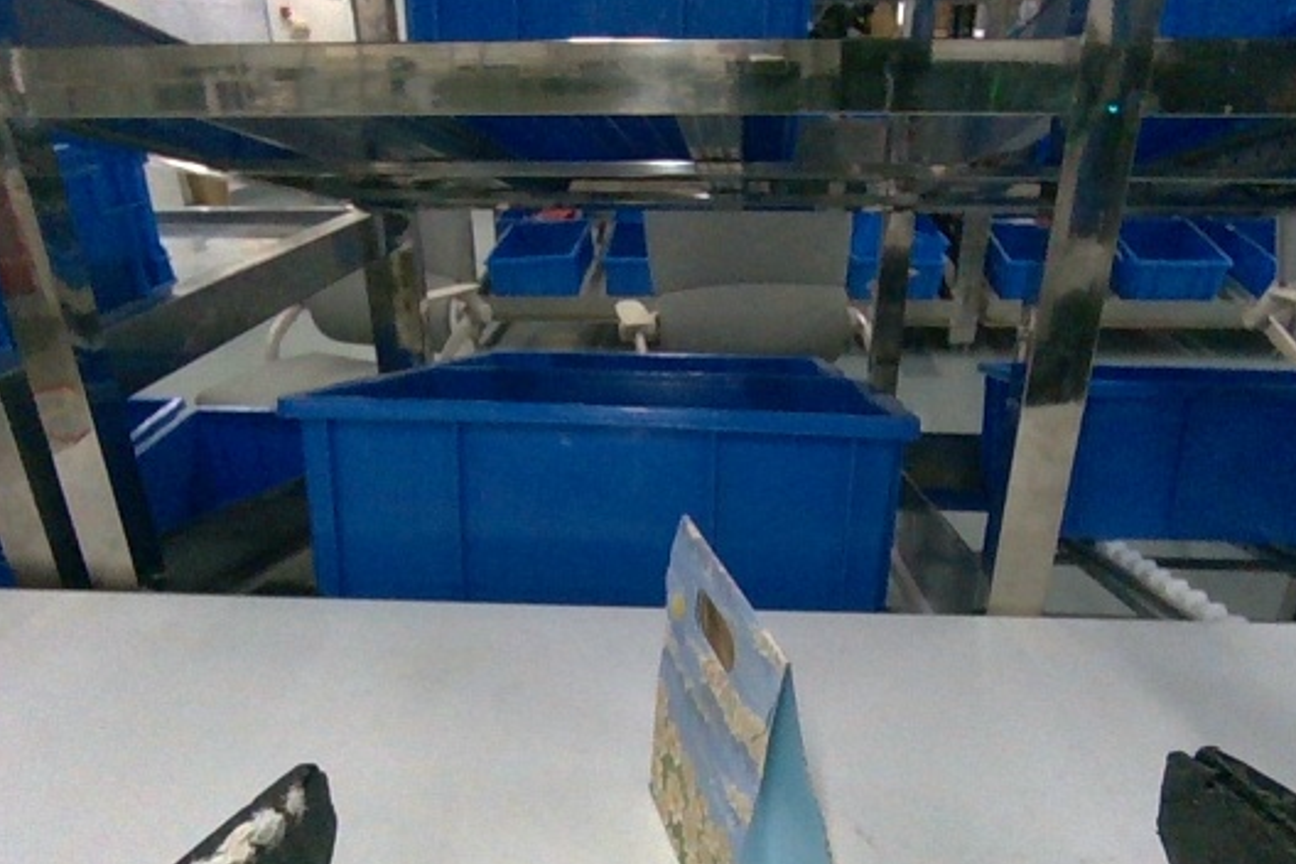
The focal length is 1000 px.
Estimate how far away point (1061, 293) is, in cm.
57.8
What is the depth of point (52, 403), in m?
0.662
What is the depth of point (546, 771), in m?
0.526
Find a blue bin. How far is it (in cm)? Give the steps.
Location: (492, 482)
Opposite edges: (311, 474), (897, 486)
Apparent span = sqrt((897 - 311)^2 + (486 - 474)^2) = 586 px
Actual span ≈ 43.1 cm
Depth = focal length * actual span / apparent span = 1000 * 43.1 / 586 = 73.5 cm
